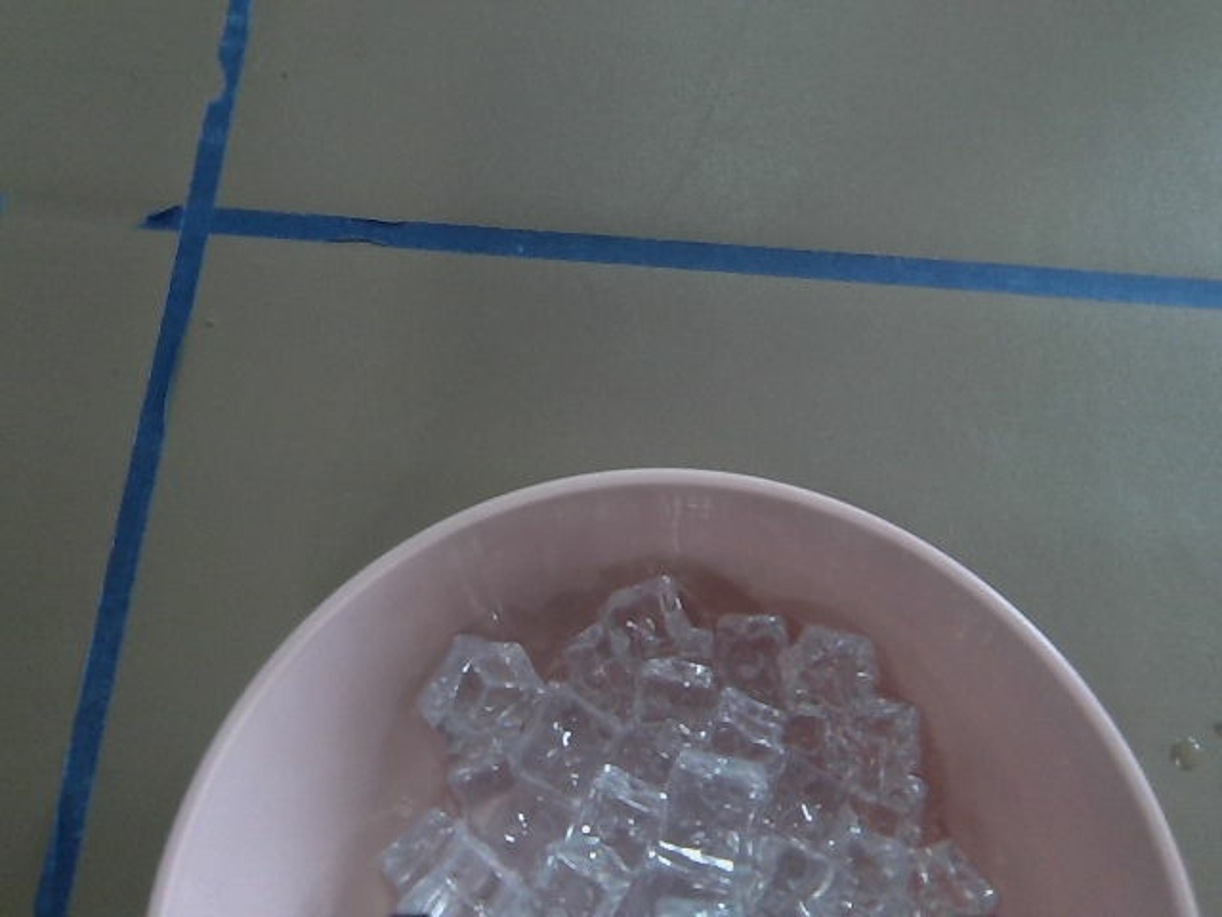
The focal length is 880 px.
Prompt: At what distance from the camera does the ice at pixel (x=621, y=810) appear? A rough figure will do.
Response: 0.22 meters from the camera.

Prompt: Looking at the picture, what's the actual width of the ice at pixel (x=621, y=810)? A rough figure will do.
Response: I'd say 0.02 meters.

